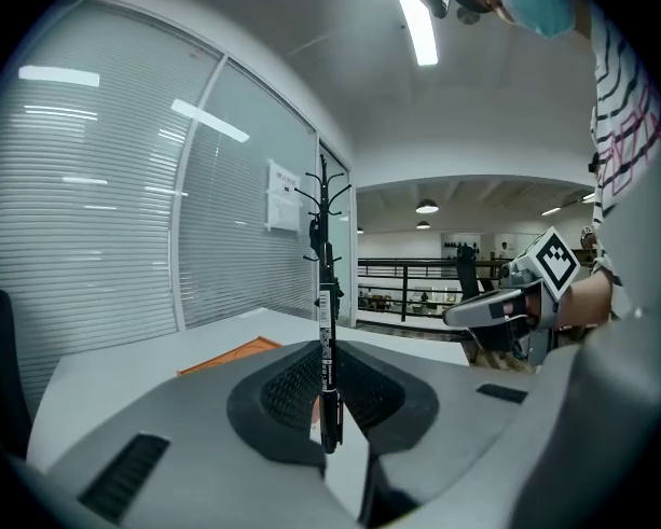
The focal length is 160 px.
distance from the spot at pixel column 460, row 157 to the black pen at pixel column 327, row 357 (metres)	2.79
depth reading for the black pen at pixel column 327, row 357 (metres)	0.10
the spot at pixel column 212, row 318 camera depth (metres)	0.68
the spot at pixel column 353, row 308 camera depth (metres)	2.36
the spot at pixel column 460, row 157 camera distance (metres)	1.64
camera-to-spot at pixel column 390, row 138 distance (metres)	2.08
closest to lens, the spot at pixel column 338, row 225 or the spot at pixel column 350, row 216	spot at pixel column 338, row 225
